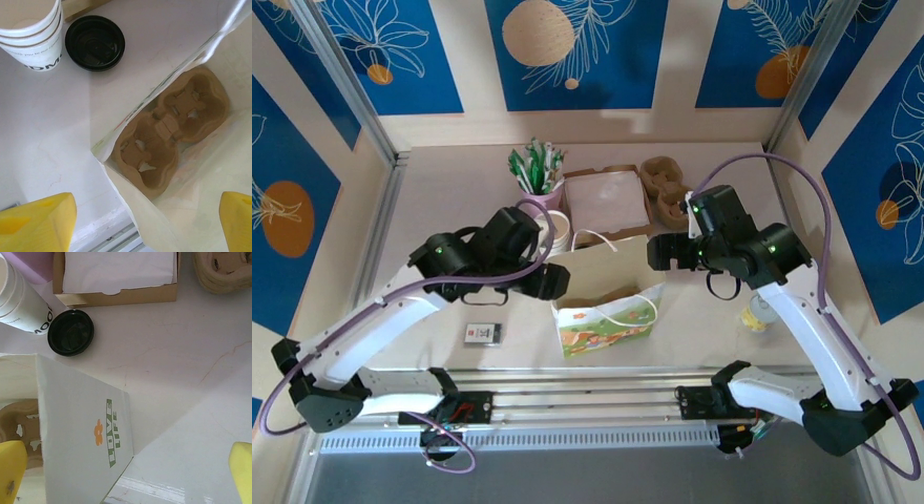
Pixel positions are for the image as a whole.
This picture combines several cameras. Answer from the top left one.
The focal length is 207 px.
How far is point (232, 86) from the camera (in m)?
0.304
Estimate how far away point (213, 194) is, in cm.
20.9
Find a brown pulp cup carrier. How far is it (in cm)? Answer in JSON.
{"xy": [170, 132], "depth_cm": 32.3}
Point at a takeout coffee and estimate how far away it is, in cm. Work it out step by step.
Location: (95, 42)
Endpoints: (66, 33), (123, 52)
Span in pixels = √((123 - 66)² + (52 - 33)²) = 60 px
True span ≈ 8.9 cm
Distance = focal length · true span / span in pixels = 207 · 8.9 / 60 = 30.7 cm
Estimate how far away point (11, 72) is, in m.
0.301
